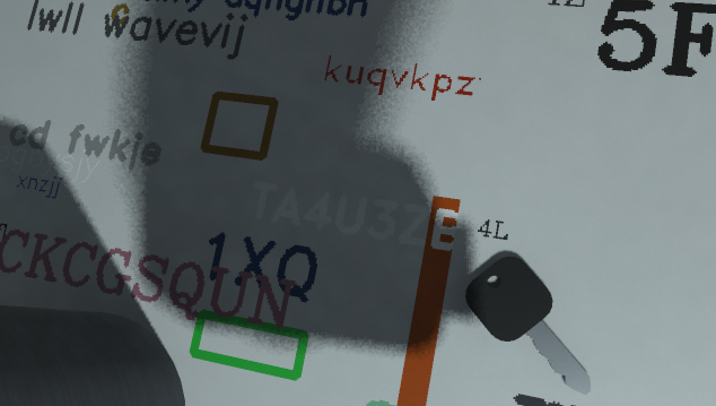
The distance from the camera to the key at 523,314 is 18.6 cm.
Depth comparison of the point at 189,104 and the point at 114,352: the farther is the point at 189,104.
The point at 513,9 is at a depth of 21.0 cm.
